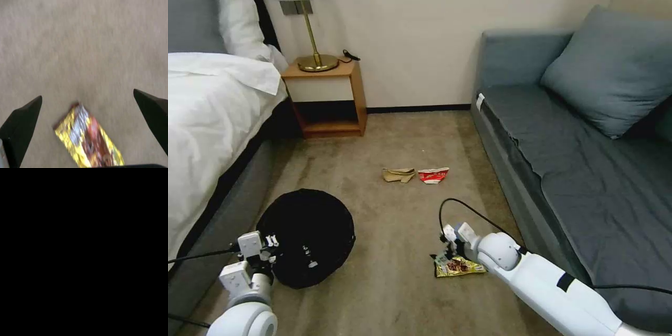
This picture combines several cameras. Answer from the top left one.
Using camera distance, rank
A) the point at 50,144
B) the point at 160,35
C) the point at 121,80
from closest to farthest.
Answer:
the point at 50,144, the point at 121,80, the point at 160,35

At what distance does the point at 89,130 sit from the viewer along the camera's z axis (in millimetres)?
240

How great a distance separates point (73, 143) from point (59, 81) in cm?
11.0

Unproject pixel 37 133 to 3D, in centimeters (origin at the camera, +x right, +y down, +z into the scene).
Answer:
(-9.8, 7.8, 23.7)

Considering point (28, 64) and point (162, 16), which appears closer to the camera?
point (28, 64)

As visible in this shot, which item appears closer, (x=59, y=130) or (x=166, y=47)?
(x=59, y=130)

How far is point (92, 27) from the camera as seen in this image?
0.328 meters

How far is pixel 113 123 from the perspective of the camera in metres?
0.265

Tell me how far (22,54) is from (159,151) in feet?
1.182

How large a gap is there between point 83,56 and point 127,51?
0.410ft

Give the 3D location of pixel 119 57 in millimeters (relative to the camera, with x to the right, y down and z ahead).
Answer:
(94, -52, 313)

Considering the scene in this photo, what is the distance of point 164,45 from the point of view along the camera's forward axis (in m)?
0.343

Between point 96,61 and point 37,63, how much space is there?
0.485 ft

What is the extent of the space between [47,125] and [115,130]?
150mm

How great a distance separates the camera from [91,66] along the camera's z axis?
29.6cm

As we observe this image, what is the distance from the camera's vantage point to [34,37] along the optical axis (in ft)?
0.970

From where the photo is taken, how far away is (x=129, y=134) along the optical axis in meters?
0.264

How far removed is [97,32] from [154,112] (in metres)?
0.260

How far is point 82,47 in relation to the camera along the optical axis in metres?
0.307

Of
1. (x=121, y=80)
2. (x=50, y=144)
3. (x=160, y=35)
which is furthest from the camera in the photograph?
(x=160, y=35)

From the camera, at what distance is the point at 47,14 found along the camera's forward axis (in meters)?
0.320

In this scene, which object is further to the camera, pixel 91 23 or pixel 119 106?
pixel 91 23

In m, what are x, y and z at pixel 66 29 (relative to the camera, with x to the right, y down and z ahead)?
(-0.048, -0.112, 0.315)
